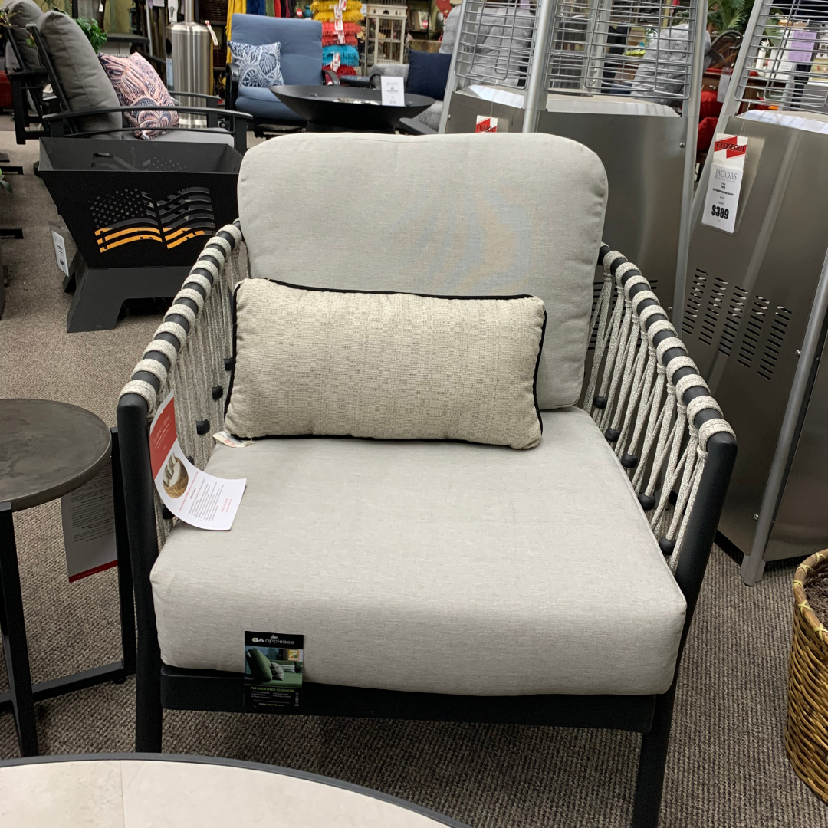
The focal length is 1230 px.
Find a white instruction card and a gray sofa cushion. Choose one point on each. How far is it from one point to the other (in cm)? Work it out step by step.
White instruction card: at (188, 478), depth: about 165.7 cm
Gray sofa cushion: at (428, 569), depth: about 156.3 cm
Gap in the image plane: about 34.1 cm
Depth gap = 165.7 - 156.3 = 9.4 cm
Total distance = sqrt(gap in the image plane^2 + depth gap^2) = sqrt(34.1^2 + 9.4^2) = 35.4 cm
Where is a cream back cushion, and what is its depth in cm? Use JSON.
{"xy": [437, 225], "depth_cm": 190.7}
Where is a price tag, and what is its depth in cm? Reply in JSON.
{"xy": [725, 182], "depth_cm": 228.5}
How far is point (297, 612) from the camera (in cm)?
151.7
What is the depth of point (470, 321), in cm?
179.9
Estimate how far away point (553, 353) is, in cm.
192.9
